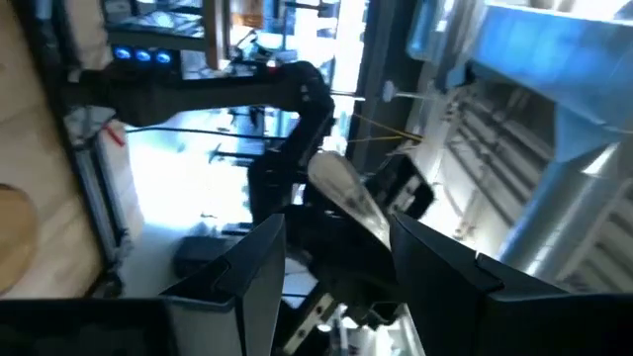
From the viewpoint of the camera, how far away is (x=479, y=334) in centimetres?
6.2

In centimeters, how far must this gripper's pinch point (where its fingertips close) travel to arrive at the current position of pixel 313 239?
15.5

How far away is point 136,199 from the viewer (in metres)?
0.75

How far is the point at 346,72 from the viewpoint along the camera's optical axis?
4.44 meters

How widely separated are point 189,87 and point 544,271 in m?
2.65

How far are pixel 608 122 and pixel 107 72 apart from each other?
2.09 metres

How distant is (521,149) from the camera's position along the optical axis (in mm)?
2785

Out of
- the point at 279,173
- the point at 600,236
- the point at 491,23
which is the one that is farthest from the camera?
the point at 491,23

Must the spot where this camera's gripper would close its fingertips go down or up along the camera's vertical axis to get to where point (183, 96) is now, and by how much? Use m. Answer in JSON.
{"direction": "up", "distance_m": 0.140}

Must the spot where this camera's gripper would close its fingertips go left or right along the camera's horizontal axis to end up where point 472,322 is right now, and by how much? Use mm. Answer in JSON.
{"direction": "right", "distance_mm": 21}

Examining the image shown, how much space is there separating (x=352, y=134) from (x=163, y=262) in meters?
2.98

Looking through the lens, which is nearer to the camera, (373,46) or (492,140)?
(492,140)

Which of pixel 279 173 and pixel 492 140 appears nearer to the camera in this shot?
pixel 279 173

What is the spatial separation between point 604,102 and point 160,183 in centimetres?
314.5

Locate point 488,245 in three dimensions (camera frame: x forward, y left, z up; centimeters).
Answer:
(322.7, -174.0, -69.6)

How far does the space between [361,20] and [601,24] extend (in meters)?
3.00

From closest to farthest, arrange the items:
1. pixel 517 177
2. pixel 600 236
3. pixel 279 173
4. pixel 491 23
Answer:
pixel 279 173 < pixel 600 236 < pixel 491 23 < pixel 517 177

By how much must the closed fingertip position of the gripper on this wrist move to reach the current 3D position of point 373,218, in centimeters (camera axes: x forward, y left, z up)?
(12.2, -3.1, -1.1)

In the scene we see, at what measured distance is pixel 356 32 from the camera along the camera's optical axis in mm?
4229

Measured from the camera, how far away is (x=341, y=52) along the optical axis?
4336 mm

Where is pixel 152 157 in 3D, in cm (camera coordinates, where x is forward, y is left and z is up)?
(269.6, 136.3, 15.8)

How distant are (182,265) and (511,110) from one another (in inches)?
139.87

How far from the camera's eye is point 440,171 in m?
4.12

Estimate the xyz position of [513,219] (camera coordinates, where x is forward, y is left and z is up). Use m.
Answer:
(2.880, -1.787, -0.382)

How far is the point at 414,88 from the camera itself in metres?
4.50

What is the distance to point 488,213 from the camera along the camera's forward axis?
127.42 inches
